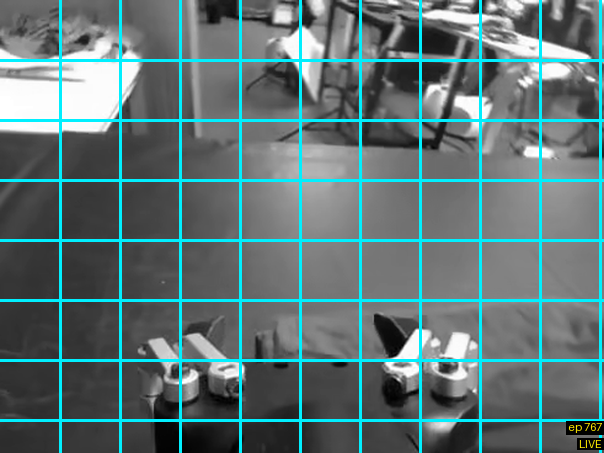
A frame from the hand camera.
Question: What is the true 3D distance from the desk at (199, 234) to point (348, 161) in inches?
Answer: 10.3

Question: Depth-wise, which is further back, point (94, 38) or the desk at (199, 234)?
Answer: point (94, 38)

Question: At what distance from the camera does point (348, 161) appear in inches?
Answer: 22.7

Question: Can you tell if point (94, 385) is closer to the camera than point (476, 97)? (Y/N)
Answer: Y

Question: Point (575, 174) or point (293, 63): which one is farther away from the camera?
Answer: point (293, 63)

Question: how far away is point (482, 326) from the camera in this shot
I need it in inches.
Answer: 12.8

